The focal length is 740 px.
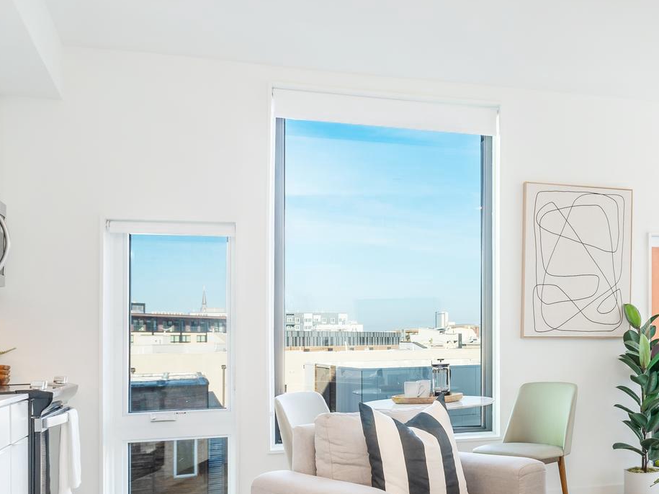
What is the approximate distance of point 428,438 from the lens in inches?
112

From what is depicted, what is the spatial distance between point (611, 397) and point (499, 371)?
0.89m

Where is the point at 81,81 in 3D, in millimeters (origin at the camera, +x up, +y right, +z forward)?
(932, -1365, 4785)

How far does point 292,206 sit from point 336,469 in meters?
2.54

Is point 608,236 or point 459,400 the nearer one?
point 459,400

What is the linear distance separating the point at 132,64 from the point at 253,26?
2.86 feet

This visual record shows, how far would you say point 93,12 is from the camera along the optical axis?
4.32m

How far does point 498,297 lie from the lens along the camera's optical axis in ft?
16.4

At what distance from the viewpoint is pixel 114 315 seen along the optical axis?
480cm

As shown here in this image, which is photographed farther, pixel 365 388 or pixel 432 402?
pixel 365 388

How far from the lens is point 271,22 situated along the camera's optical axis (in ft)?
14.1

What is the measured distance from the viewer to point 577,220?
505 centimetres

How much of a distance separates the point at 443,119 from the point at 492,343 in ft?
5.22

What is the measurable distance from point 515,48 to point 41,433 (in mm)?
3247

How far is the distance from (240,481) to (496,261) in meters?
2.19

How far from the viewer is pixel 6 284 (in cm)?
462

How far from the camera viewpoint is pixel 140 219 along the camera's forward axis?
4771 millimetres

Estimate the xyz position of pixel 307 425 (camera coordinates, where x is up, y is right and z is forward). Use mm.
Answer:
(-736, -81, 3074)

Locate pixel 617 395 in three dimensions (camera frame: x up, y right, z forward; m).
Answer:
(-1.07, 2.07, 4.98)

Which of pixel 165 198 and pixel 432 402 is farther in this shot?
pixel 165 198

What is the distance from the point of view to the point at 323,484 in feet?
8.44
